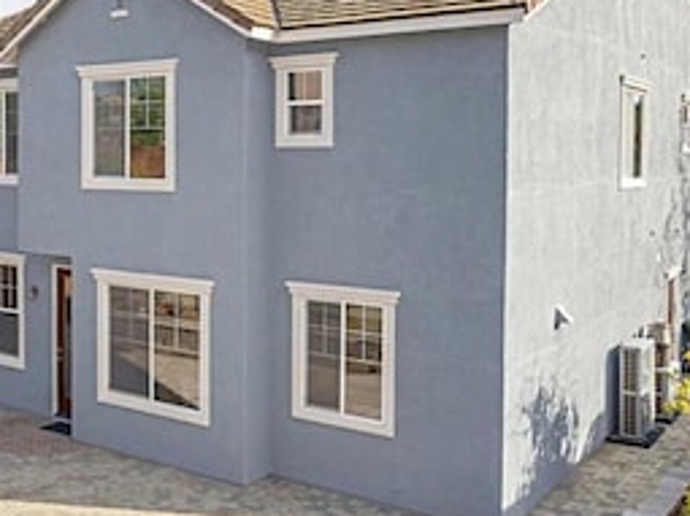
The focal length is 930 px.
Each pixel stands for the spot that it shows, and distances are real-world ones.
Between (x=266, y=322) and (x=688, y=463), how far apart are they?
6.71 meters

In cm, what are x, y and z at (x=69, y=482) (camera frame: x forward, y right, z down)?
(1262, -388, 315)

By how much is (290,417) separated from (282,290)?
5.83ft

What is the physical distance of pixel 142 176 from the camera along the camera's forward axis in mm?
13446

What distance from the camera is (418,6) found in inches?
460

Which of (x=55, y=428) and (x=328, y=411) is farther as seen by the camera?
(x=55, y=428)

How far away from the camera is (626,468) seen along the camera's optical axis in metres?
14.6

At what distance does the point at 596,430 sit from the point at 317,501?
201 inches

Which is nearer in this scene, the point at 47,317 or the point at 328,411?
the point at 328,411

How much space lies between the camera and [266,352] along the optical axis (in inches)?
512

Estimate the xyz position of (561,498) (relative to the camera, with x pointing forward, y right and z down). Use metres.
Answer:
(13.12, 2.83, 3.23)

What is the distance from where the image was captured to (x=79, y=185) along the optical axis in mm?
14063

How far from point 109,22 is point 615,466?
1007cm

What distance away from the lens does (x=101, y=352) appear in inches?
556

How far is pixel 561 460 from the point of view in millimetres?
13572

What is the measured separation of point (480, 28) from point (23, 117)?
24.9ft

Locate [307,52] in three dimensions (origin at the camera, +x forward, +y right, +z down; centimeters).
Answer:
(1255, -55, -279)

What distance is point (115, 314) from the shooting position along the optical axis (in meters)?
14.0

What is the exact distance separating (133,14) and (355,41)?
3486mm

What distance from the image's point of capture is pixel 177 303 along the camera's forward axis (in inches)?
525
